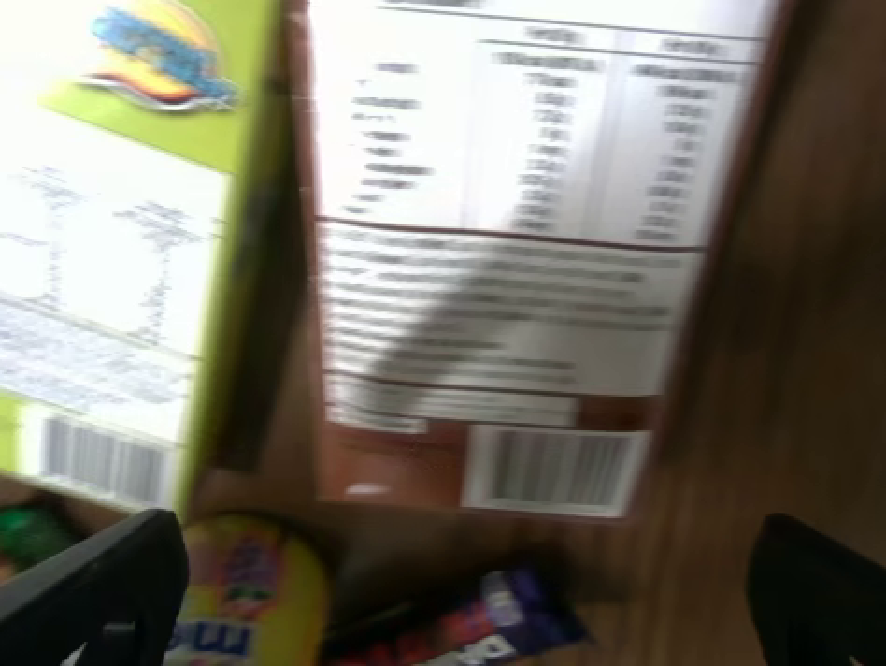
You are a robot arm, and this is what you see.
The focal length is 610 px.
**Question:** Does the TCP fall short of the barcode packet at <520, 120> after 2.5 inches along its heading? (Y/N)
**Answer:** N

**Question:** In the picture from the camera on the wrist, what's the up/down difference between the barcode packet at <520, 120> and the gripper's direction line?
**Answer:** 2.3 inches up

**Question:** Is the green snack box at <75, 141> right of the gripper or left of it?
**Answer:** left

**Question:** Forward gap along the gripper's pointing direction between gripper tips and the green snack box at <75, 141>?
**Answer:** 1.6 inches

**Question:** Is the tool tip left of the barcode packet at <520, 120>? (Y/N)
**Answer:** Y

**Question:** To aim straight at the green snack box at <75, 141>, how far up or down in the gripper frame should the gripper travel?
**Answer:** 2.2 inches up

